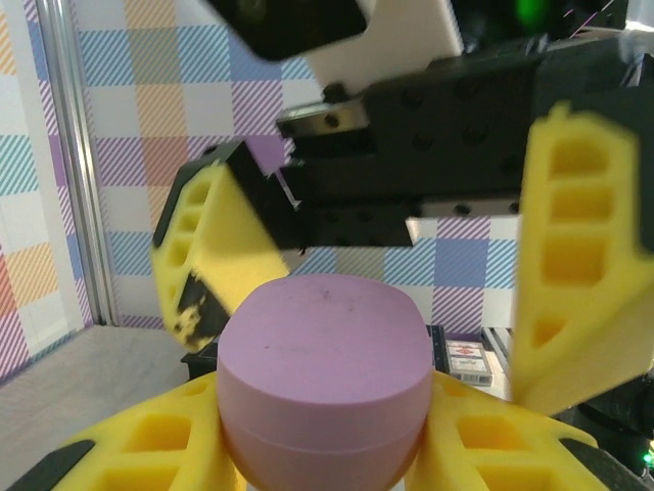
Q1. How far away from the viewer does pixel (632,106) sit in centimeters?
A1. 8.1

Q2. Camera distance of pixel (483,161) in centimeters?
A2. 12.8

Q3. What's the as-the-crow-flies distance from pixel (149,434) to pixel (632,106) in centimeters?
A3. 11.1

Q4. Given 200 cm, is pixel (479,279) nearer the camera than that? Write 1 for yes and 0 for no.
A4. 1

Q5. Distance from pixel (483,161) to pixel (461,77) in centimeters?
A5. 2.9

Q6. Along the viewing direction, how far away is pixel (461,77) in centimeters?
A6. 11.2

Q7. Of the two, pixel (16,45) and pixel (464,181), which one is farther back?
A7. pixel (16,45)

